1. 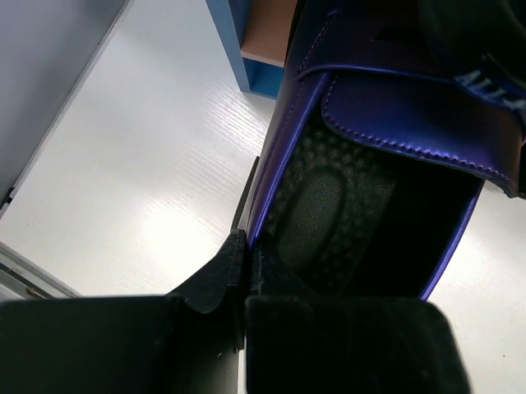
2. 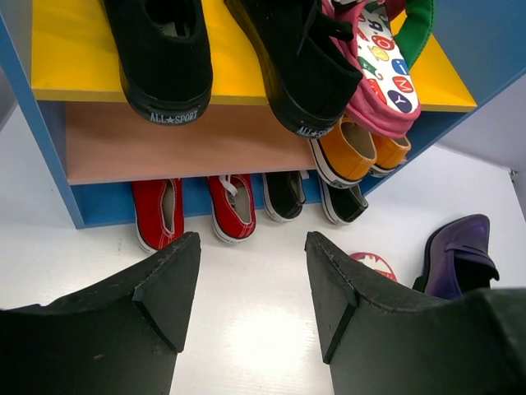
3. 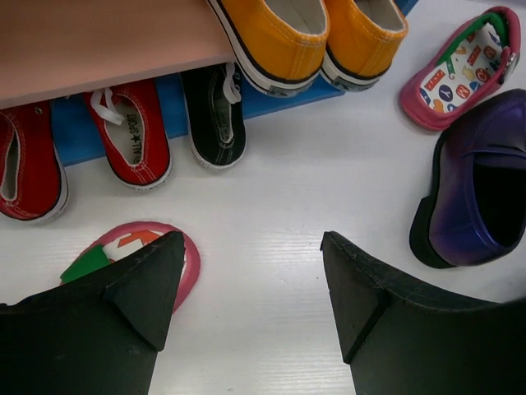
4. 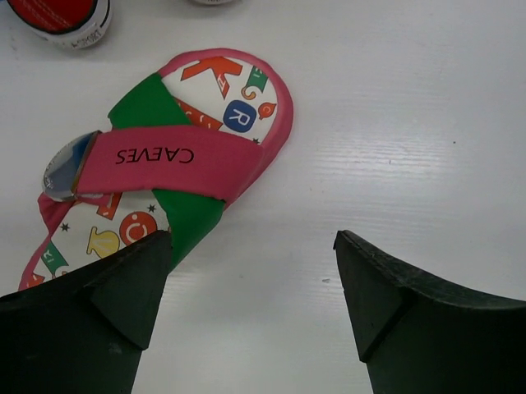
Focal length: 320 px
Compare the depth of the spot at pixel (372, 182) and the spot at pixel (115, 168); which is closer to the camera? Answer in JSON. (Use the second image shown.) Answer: {"result": "spot at pixel (115, 168)"}
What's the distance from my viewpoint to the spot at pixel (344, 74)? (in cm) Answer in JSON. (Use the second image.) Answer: {"result_cm": 22.9}
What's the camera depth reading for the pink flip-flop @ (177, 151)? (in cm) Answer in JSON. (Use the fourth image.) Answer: {"result_cm": 18.3}
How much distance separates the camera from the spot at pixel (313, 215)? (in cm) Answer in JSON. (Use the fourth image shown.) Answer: {"result_cm": 26.6}
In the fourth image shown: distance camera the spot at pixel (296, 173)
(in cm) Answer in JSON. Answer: {"result_cm": 26.5}
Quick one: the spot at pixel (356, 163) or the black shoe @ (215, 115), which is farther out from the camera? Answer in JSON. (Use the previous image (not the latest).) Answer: {"result": "spot at pixel (356, 163)"}
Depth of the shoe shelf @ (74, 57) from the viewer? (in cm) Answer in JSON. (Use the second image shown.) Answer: {"result_cm": 24.5}
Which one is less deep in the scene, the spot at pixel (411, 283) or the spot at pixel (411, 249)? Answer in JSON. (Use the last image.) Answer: {"result": "spot at pixel (411, 283)"}
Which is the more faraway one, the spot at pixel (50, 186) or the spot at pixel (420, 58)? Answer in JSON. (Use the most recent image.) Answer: {"result": "spot at pixel (420, 58)"}
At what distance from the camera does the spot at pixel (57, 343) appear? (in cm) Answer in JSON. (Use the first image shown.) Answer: {"result_cm": 3.1}
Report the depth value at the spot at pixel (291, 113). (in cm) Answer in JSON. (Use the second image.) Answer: {"result_cm": 26.5}
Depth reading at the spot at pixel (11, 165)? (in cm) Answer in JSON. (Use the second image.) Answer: {"result_cm": 45.6}
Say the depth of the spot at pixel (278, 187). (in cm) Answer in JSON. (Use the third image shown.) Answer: {"result_cm": 40.7}
